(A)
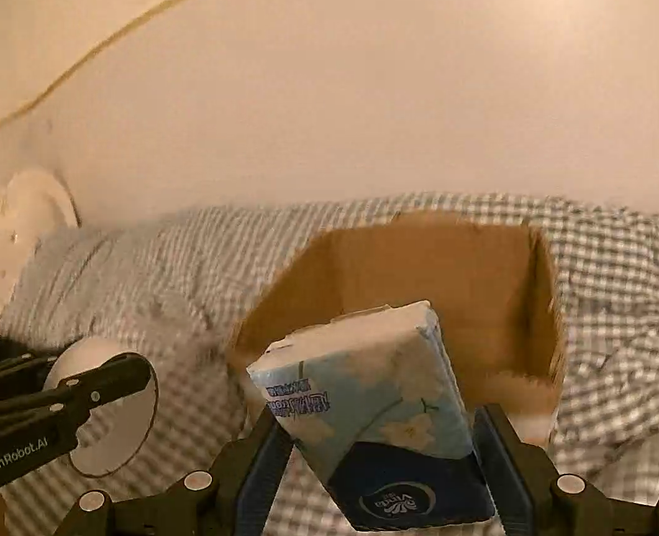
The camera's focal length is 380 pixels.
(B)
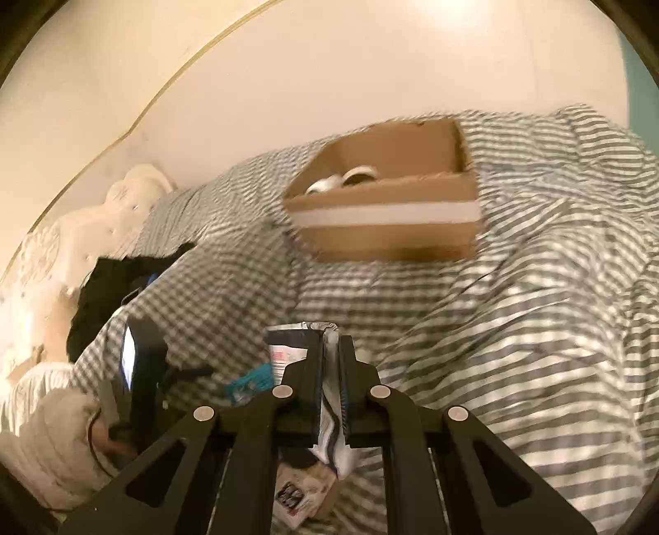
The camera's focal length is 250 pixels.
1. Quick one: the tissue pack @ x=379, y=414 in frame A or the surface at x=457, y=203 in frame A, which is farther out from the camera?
surface at x=457, y=203 in frame A
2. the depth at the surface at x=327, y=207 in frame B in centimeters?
30.3
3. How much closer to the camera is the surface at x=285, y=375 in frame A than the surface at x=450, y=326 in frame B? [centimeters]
15.6
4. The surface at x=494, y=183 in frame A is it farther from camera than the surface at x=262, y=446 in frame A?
Yes.
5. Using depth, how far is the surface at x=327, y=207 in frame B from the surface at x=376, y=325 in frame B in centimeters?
15.9
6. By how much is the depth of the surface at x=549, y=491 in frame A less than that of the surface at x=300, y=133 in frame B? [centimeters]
51.5
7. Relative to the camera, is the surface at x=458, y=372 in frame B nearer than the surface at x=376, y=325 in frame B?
Yes.
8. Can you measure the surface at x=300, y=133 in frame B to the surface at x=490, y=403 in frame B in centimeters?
66.9
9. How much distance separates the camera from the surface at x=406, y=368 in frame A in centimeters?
8.4
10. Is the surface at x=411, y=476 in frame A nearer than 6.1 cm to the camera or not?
No.
